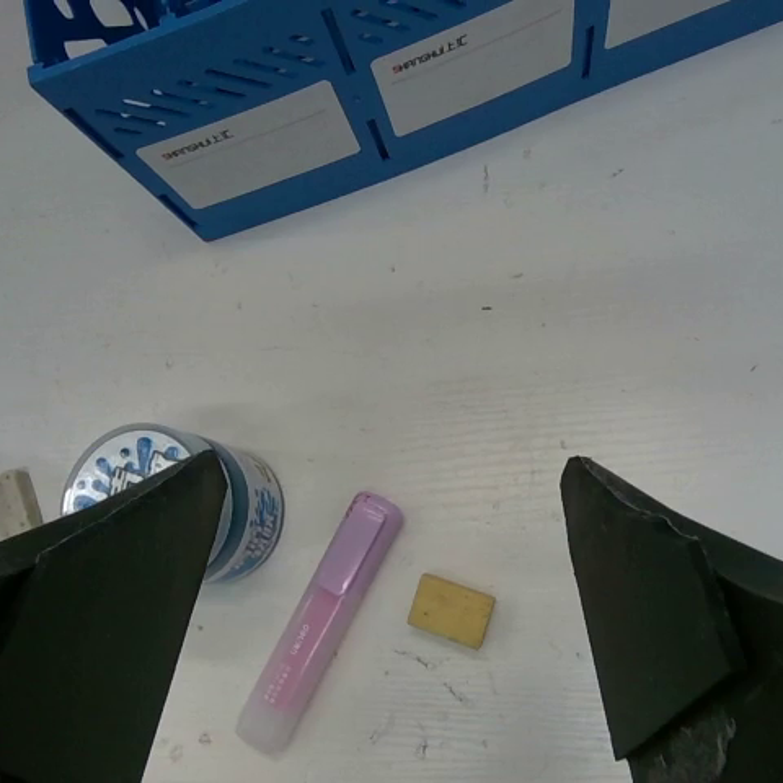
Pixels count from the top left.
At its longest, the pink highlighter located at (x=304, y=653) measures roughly 5 inches.
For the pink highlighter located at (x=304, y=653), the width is 1 inch.
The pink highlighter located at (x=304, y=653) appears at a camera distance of 11 inches.
